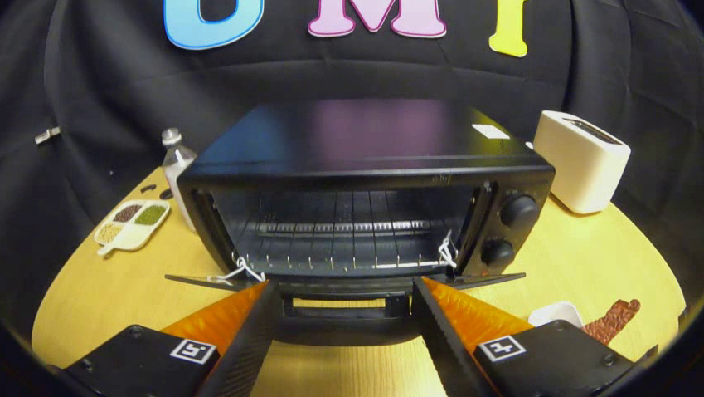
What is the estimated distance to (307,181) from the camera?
0.585ft

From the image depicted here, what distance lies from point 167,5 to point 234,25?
222 mm

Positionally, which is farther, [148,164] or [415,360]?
[148,164]

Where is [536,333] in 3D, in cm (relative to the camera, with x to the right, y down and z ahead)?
(6.7, 5.8, 6.9)

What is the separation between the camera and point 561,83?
0.636 m

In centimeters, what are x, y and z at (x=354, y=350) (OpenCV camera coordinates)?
(0.3, 16.6, 22.0)

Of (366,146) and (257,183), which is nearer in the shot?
(257,183)

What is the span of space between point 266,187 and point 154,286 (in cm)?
27.1

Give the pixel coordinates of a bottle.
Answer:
(177, 167)

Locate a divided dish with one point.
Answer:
(132, 225)

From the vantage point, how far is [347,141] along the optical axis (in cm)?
21.9

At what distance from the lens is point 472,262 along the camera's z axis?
0.249 meters

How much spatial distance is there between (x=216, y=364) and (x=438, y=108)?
348mm

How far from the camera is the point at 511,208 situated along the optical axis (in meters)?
0.201

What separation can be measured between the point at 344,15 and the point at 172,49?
44.3 cm

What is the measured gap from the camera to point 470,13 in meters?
0.499

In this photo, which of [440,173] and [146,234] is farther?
[146,234]

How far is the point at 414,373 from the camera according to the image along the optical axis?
0.192 meters

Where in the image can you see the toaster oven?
(364, 198)

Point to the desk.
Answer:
[578,261]

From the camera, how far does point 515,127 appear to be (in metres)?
0.721
